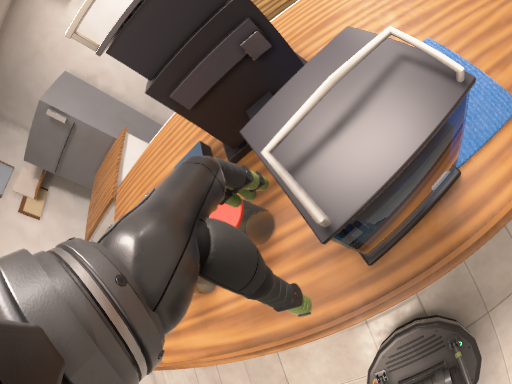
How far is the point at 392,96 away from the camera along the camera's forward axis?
18.6cm

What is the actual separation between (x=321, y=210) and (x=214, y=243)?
115mm

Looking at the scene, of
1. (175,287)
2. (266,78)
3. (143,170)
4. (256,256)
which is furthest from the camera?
(143,170)

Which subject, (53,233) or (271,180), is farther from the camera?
(53,233)

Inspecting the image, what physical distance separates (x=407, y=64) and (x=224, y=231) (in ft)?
0.80

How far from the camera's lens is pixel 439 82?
15.6 centimetres

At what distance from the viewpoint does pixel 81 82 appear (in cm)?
187.9

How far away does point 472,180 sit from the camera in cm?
28.1

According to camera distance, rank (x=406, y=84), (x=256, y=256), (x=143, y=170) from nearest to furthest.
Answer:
1. (x=256, y=256)
2. (x=406, y=84)
3. (x=143, y=170)

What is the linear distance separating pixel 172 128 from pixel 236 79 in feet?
2.34

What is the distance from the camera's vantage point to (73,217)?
7.358 feet

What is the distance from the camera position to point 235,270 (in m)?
0.10

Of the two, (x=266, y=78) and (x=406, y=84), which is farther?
(x=266, y=78)

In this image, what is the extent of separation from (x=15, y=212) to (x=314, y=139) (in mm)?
3044

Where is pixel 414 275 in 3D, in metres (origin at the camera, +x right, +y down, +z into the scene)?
(0.263, 0.139, 0.306)

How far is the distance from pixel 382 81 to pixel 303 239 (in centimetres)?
34.3

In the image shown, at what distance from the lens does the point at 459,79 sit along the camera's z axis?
13.9 centimetres

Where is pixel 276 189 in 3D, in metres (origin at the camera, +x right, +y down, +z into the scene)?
(0.049, -0.006, 0.553)

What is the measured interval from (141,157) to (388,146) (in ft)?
4.45

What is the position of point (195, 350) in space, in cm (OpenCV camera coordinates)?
(-17.0, 44.6, 53.3)

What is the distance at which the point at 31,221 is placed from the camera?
1717 mm

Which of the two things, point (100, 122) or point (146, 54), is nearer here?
point (146, 54)

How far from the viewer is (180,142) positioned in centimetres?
97.1
